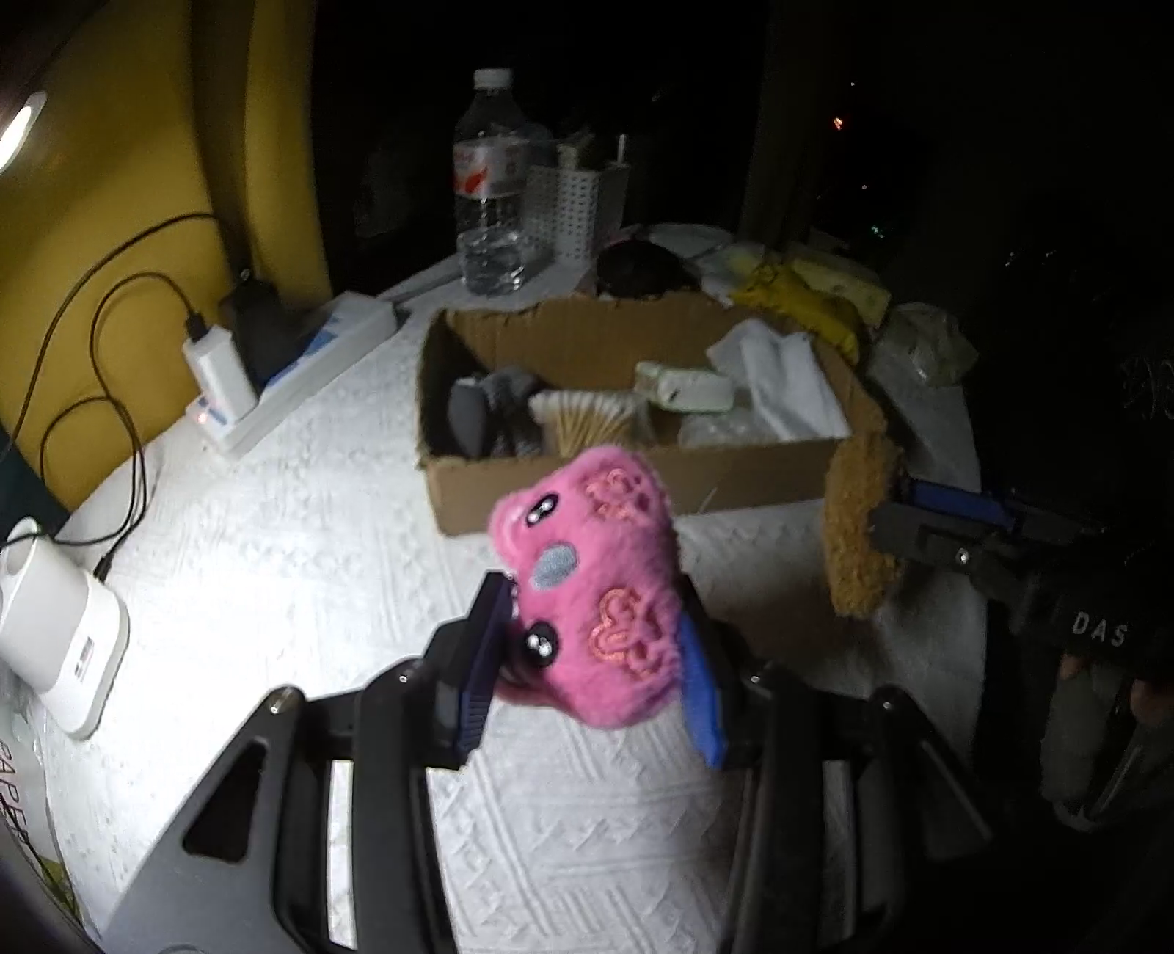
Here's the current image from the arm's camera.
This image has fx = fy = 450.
### What's the minimum gripper opening that fits around the pink plush toy? A rough figure will do.
approx. 4 cm

### What depth does the camera see the pink plush toy at? A rough figure will do.
approx. 10 cm

### Along the viewing direction, how far away is the white power strip? A rough figure will do.
approx. 32 cm

